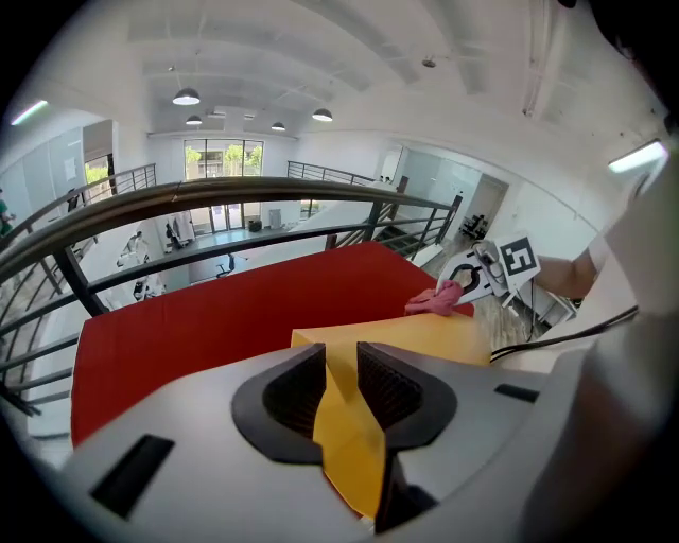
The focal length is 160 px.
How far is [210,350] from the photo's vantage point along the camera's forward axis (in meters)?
0.251

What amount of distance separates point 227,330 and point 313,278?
0.921ft

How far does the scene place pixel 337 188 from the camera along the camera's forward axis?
2.153ft

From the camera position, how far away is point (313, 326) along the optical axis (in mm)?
367

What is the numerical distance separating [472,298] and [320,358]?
302mm

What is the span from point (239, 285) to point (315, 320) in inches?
9.30

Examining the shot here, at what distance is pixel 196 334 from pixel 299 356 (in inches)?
14.06

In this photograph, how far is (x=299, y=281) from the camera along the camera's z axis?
1.558 feet

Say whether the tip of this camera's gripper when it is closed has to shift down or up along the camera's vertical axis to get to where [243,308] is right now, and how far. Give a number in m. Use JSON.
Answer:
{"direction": "down", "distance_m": 0.049}

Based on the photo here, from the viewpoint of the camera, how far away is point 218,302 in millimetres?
341

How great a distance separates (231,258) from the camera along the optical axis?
3772mm

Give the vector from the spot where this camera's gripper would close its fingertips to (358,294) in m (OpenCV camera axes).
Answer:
(0.047, 0.032, 0.376)

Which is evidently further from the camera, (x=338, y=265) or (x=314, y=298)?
(x=338, y=265)

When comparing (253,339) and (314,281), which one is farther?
(314,281)

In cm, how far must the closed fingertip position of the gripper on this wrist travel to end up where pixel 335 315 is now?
30.5

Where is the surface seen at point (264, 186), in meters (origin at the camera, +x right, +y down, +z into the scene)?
(-0.241, -0.257, 0.453)

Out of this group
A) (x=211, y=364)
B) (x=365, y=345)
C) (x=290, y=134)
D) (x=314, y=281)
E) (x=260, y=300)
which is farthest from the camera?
(x=290, y=134)

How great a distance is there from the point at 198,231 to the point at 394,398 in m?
7.509

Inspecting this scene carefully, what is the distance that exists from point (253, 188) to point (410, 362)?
55.4 cm

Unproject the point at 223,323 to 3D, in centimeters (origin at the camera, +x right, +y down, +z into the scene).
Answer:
(-26.5, 13.1, 30.5)

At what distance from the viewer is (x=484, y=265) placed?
0.233 meters

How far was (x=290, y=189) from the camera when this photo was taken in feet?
1.690

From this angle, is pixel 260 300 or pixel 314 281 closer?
pixel 260 300

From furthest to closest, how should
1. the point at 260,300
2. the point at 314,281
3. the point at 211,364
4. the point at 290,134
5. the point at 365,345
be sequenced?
the point at 290,134
the point at 314,281
the point at 260,300
the point at 211,364
the point at 365,345

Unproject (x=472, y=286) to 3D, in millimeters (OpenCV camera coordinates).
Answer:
(251, 39, 253)

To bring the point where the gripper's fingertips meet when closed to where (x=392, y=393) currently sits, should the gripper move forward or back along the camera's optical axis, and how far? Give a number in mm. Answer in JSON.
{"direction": "back", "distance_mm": 44}

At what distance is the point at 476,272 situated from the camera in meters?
0.247
